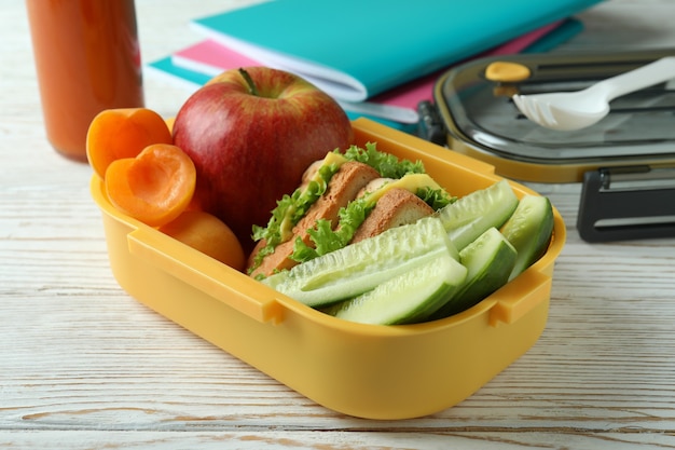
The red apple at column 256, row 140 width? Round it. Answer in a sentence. Edge to edge, the red apple at column 256, row 140 spans 7 centimeters.
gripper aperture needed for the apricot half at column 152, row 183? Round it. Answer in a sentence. A gripper closing on the apricot half at column 152, row 183 needs an opening of about 4 centimeters.
